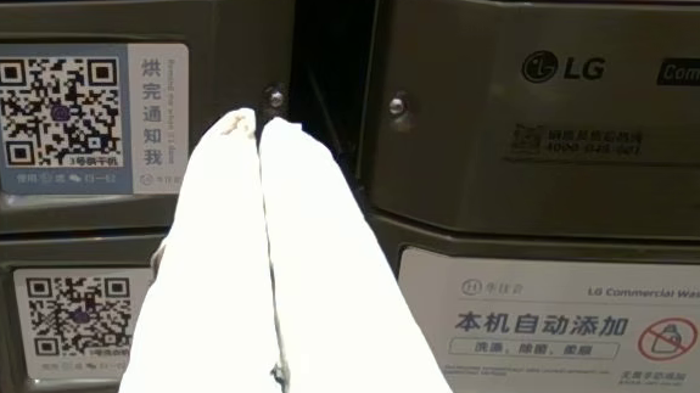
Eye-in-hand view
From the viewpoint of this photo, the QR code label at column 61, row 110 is 0.388 meters away.
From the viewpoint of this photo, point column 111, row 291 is 0.452 meters away.
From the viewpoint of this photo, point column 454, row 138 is 0.437 meters away.
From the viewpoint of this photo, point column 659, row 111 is 0.435 meters away.
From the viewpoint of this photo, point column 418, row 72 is 0.428 meters away.
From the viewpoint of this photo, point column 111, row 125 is 0.398 meters away.
